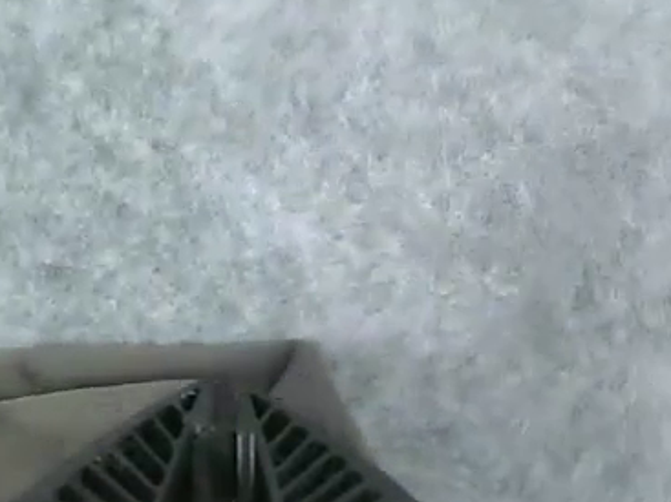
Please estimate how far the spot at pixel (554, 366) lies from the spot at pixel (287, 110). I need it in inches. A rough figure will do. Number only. 3
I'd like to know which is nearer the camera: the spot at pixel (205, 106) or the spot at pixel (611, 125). spot at pixel (205, 106)
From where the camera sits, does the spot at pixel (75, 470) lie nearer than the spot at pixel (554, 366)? yes
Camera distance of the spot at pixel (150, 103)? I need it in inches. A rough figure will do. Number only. 6
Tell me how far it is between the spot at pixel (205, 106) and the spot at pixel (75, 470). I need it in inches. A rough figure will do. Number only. 3
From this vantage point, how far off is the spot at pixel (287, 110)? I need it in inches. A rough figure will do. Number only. 6
